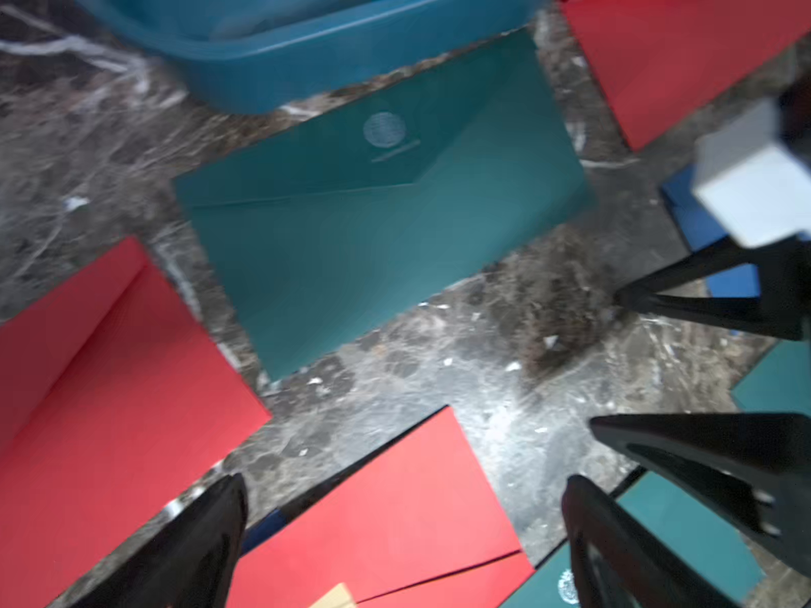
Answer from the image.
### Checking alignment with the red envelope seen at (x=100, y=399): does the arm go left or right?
left

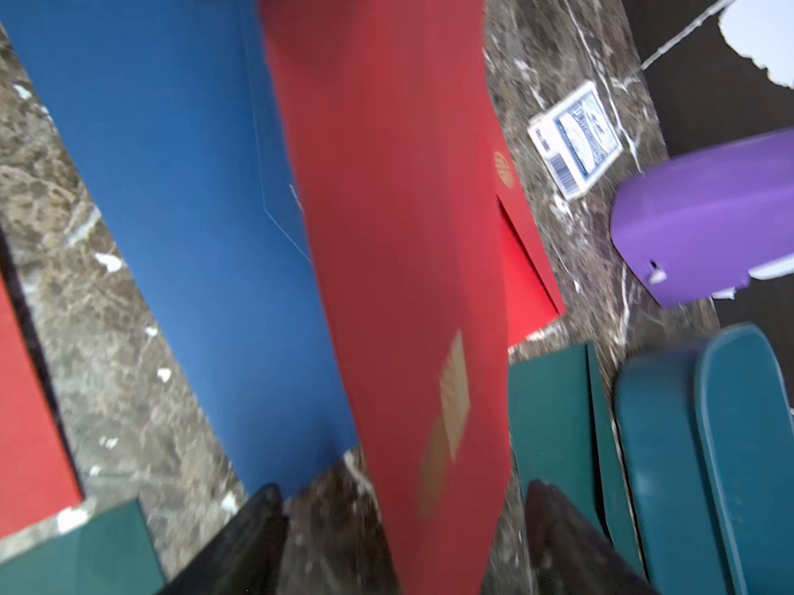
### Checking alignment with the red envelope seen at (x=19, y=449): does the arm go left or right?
left

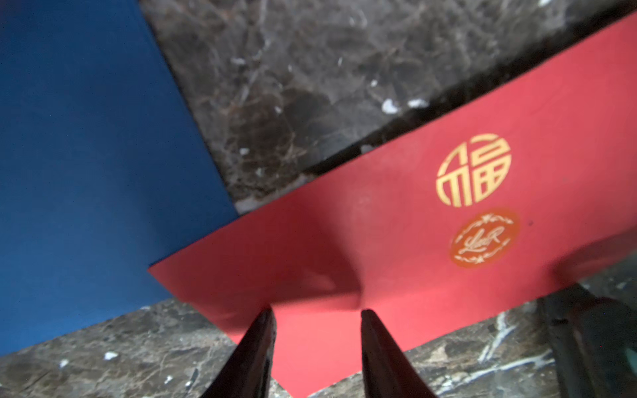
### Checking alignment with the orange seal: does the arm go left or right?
right

